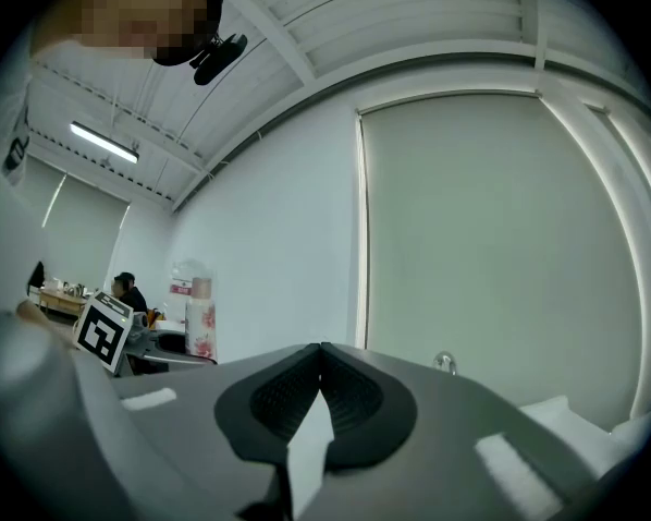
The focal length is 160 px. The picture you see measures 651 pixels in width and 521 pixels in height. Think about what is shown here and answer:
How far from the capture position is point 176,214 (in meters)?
2.75

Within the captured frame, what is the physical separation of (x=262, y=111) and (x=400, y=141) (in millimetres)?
1299

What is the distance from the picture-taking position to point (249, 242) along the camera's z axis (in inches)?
35.69

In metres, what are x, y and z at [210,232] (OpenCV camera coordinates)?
(-1.034, -0.252, 1.288)

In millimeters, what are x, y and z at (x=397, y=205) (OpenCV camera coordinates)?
(335, -254, 708)

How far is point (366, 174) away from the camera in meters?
0.84

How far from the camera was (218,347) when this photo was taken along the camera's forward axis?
823mm

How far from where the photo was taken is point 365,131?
36.92 inches

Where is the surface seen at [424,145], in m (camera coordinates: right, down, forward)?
(0.535, -0.619, 0.709)

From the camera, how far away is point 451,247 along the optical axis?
1.810ft

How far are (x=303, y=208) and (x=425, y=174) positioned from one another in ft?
2.02

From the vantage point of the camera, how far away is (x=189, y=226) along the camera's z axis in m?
1.80

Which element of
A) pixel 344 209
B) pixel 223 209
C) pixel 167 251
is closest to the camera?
pixel 344 209

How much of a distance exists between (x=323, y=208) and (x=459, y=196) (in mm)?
601

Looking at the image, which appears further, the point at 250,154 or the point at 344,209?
the point at 250,154

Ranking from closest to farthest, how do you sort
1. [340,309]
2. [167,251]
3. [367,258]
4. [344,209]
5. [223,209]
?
1. [340,309]
2. [344,209]
3. [367,258]
4. [223,209]
5. [167,251]

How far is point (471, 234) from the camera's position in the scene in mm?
520

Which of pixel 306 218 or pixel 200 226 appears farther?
pixel 200 226

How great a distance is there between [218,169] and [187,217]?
912 millimetres

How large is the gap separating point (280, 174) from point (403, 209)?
76.2 centimetres

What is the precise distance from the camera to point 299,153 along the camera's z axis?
3.061ft

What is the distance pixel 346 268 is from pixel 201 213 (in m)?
1.97

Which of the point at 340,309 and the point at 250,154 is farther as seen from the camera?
the point at 250,154
